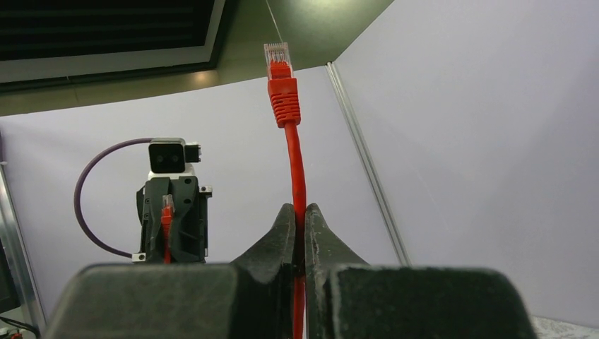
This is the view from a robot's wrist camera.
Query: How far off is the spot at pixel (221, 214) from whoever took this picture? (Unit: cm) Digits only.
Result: 90.0
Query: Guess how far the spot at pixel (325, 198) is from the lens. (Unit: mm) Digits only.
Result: 1046
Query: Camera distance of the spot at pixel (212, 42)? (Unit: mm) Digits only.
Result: 1826
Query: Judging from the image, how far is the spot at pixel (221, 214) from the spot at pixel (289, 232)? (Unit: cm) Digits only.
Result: 83.4
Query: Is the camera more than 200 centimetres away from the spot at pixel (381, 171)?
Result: No.
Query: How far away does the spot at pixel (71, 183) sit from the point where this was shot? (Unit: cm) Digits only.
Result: 77.8
